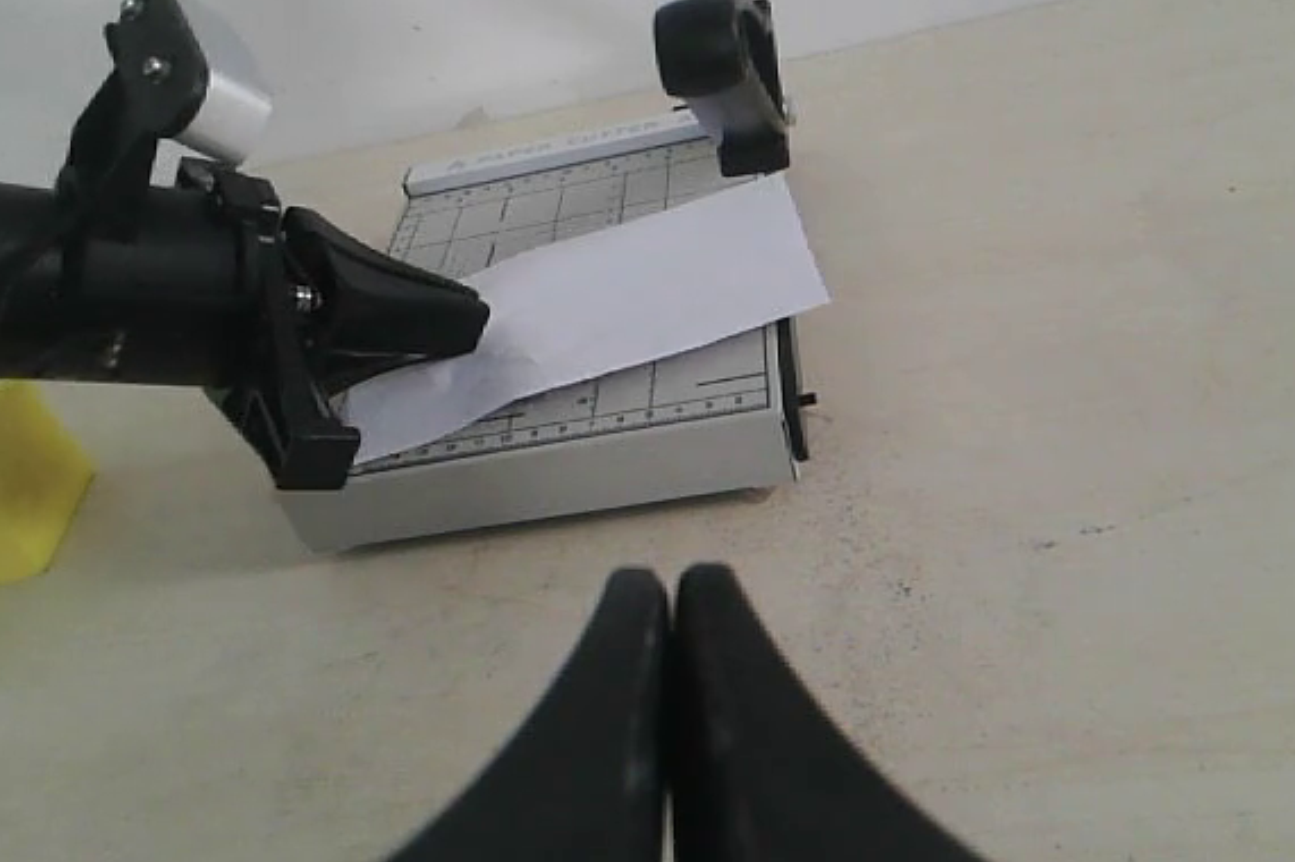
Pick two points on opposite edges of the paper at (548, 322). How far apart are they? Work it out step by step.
Real span ~ 18.2 cm
Edges: (349, 392), (803, 233)
Span in pixels = sqrt((803 - 349)**2 + (392 - 233)**2) = 481 px
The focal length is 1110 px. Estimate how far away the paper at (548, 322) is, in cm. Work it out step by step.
Distance = focal length * real span / span in pixels = 1110 * 18.2 / 481 = 42.0 cm
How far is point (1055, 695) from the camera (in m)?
0.296
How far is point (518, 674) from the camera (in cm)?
34.6
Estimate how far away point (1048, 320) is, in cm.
41.5
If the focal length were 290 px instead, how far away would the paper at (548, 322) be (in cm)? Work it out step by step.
Distance = focal length * real span / span in pixels = 290 * 18.2 / 481 = 11.0 cm
